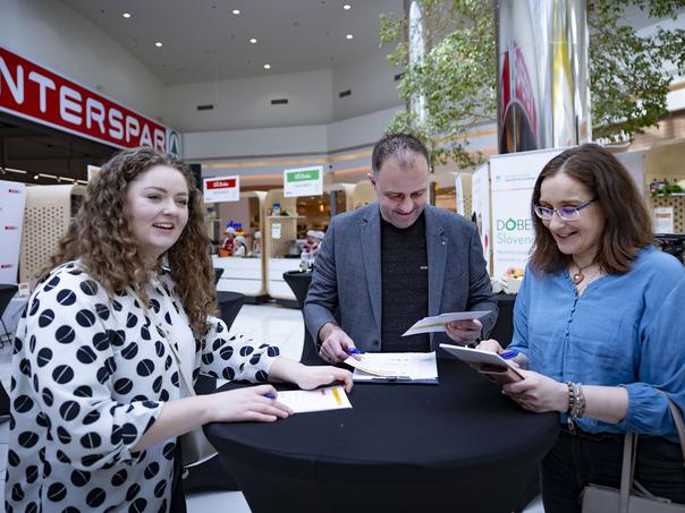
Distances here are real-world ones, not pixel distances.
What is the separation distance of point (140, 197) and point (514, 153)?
318 cm

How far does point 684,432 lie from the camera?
3.62 ft

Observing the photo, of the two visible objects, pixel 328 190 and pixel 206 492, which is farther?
pixel 328 190

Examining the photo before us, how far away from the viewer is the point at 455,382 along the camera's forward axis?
1373 mm

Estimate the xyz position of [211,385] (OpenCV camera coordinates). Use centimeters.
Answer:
(-88, 87, 330)

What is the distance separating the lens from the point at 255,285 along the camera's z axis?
9.65 m

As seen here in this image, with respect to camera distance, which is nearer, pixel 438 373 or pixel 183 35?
pixel 438 373

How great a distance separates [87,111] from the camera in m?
10.6

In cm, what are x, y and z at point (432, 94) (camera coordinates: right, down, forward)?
(125, -225, 676)

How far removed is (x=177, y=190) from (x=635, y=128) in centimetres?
650

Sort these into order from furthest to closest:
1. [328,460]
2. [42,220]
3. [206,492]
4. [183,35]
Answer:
1. [183,35]
2. [42,220]
3. [206,492]
4. [328,460]

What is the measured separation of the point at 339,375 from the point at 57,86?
10.7 m

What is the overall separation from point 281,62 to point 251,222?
5620mm

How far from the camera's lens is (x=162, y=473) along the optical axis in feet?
4.13

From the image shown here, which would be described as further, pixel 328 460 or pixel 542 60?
pixel 542 60

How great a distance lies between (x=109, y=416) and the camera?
3.20 ft

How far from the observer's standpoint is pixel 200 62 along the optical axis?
15.4 metres

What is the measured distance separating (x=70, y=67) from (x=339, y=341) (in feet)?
41.3

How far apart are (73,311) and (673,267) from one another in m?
1.39

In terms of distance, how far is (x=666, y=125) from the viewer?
33.0 ft

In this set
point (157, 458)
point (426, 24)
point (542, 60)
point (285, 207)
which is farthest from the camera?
point (285, 207)

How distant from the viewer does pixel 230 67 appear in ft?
52.7

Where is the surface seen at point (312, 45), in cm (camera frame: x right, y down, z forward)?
(-89, -626, 1452)
